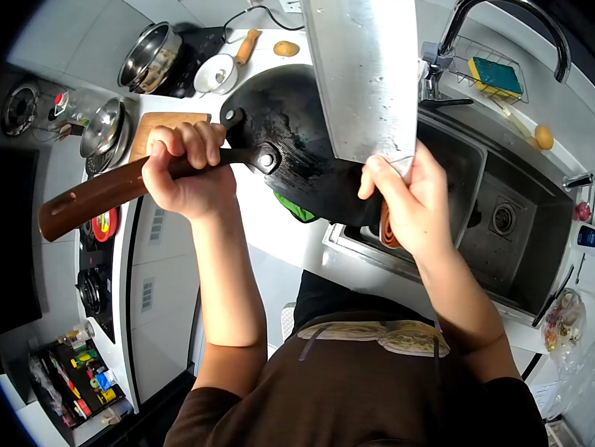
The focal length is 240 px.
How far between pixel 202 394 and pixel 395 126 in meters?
0.319

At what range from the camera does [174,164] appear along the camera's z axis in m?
0.185

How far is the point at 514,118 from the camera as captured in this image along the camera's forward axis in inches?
14.34

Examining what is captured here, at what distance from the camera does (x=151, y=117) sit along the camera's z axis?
0.646 m

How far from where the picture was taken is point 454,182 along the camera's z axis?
0.536m

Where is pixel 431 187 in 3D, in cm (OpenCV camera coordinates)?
(10.9, -3.0, 16.9)

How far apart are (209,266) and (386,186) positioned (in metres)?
0.195

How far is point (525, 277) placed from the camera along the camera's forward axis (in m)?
0.651

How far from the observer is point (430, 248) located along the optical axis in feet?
0.589

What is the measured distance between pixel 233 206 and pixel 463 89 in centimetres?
59.2

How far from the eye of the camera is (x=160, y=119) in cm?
62.3

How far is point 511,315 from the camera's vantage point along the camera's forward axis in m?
0.376

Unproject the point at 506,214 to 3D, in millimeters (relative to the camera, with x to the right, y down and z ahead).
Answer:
(701, -35, 563)

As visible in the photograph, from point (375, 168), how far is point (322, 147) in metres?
0.067

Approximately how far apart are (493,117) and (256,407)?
71.2 cm

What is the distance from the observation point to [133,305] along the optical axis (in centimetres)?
91.9

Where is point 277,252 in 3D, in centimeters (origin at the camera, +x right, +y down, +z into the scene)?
(-4.8, 6.9, 56.2)

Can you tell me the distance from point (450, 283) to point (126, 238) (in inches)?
39.54
